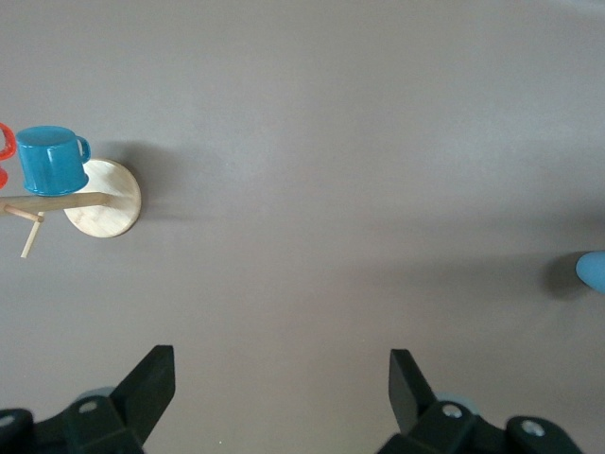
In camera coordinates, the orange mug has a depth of 382 millimeters.
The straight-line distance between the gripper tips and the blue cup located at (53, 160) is 444 millimeters.
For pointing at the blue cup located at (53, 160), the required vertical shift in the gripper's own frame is up.
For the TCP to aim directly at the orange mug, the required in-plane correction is 301 millimeters to the left and 127 millimeters up.
